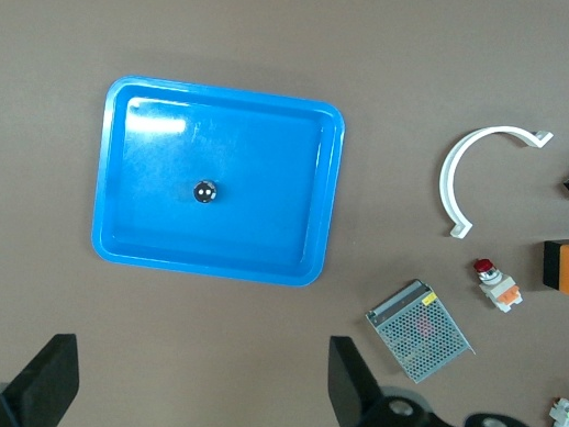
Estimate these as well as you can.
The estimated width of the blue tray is 0.33 m.
